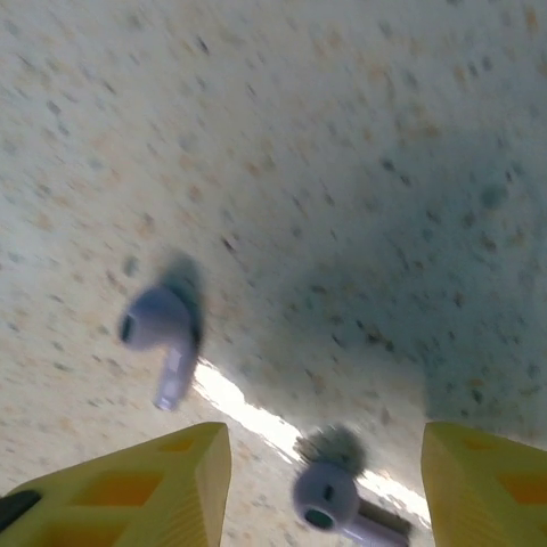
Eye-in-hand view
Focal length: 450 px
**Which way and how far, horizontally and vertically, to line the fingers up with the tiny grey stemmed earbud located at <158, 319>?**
It needs 4 centimetres left and 2 centimetres up.

